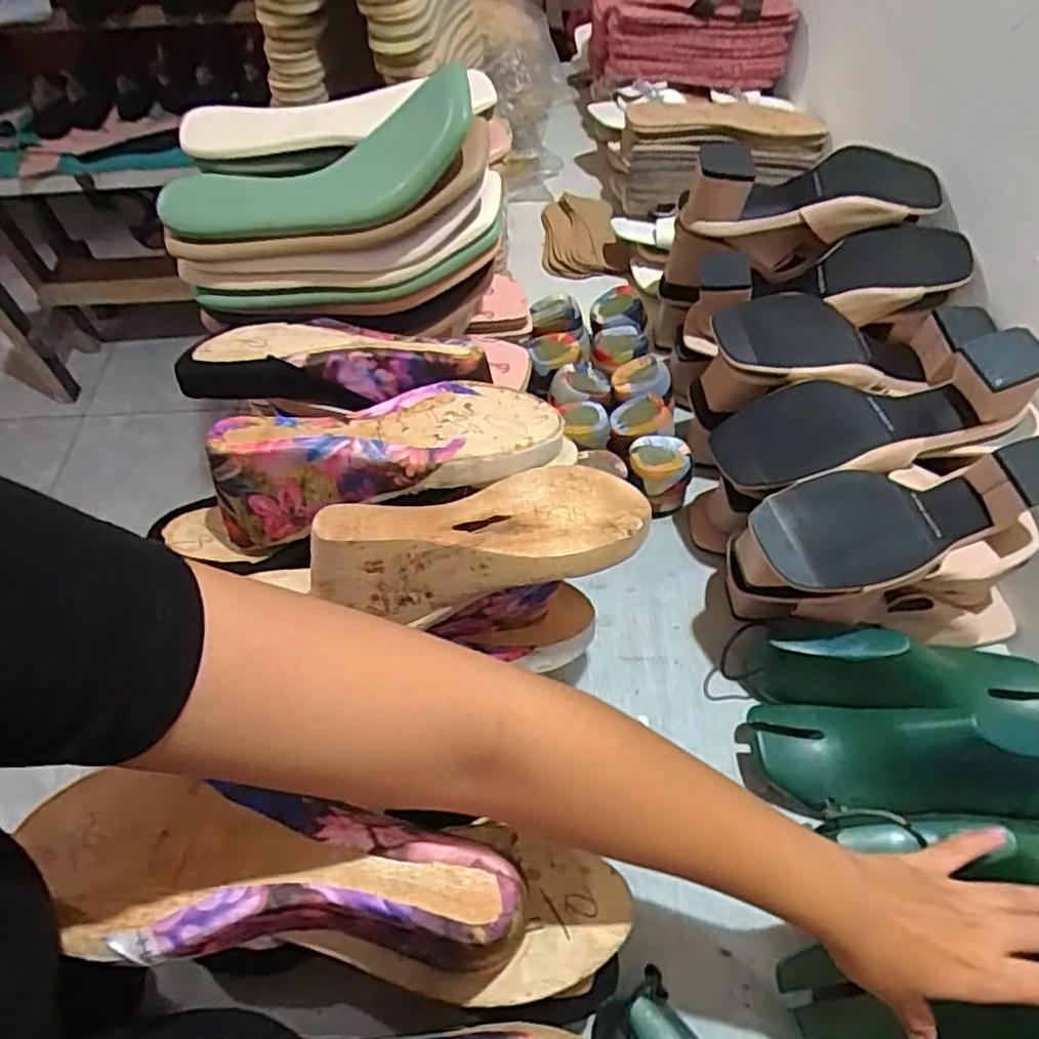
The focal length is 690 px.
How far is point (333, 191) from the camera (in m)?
0.469
